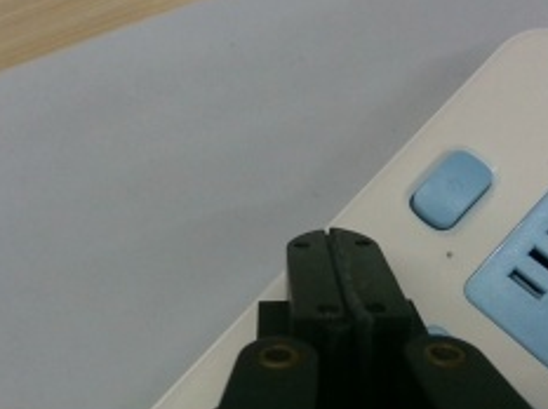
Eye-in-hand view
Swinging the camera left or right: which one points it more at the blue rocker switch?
Right

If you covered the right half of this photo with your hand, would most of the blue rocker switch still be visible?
No

